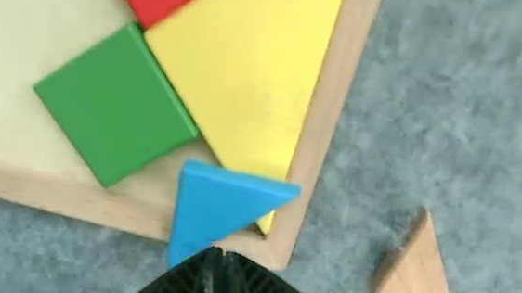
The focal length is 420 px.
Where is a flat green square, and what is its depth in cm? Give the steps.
Location: (114, 103)
Edge pixels: (83, 52), (149, 161)
Size in pixels = sqrt((149 - 83)**2 + (161 - 52)**2) = 127 px
Actual size ~ 3.5 cm
Depth = focal length * actual size / size in pixels = 420 * 3.5 / 127 = 11.6 cm
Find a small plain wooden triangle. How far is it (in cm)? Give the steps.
Location: (417, 279)
Edge pixels: (373, 286), (444, 270)
Size in pixels = sqrt((444 - 373)**2 + (286 - 270)**2) = 73 px
Actual size ~ 2.3 cm
Depth = focal length * actual size / size in pixels = 420 * 2.3 / 73 = 13.2 cm
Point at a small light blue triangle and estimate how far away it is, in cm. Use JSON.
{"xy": [216, 205], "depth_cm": 12.4}
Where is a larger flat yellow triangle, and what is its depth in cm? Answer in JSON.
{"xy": [250, 52], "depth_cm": 11.5}
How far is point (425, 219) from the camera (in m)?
0.133
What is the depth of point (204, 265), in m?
0.112
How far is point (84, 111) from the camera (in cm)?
12.0
